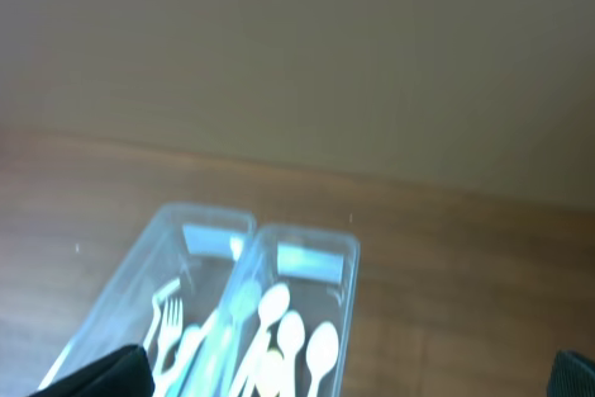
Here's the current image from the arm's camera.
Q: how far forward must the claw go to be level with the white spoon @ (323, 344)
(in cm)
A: 32.1 cm
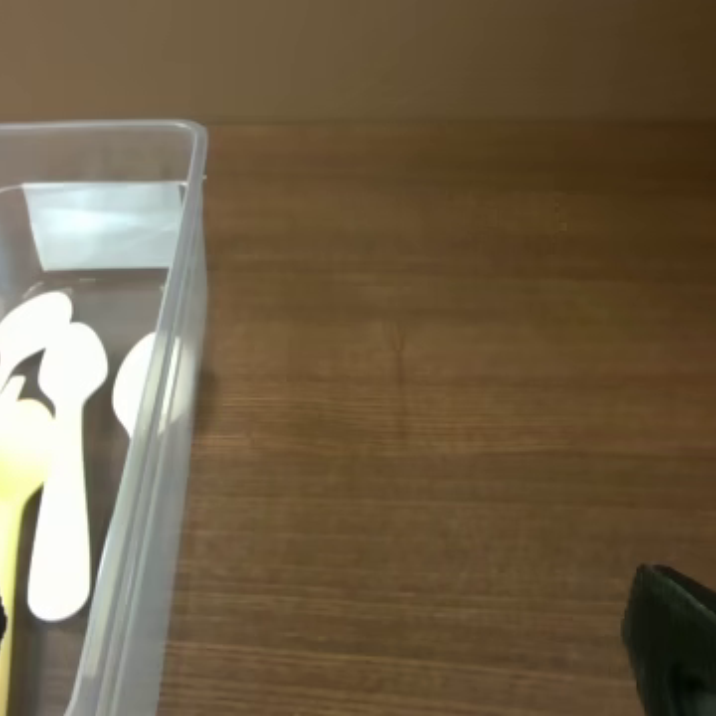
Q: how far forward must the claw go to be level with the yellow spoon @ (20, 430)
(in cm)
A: 18.2 cm
